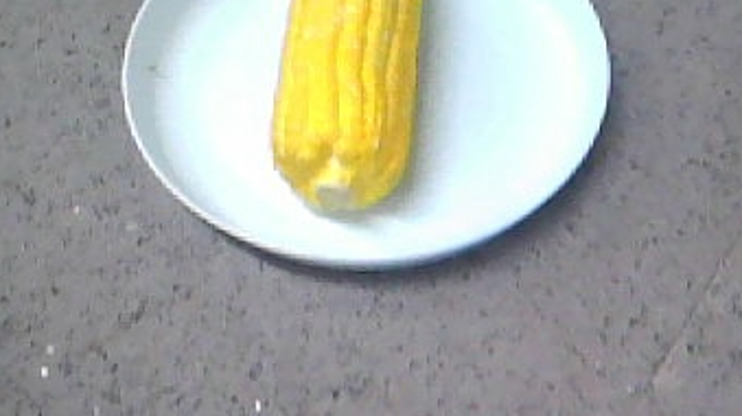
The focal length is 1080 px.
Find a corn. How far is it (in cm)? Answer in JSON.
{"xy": [346, 86], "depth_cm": 36.8}
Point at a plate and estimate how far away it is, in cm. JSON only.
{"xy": [513, 49], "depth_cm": 44.0}
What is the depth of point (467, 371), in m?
0.374
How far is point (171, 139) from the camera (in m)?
0.405
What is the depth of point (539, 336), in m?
0.382
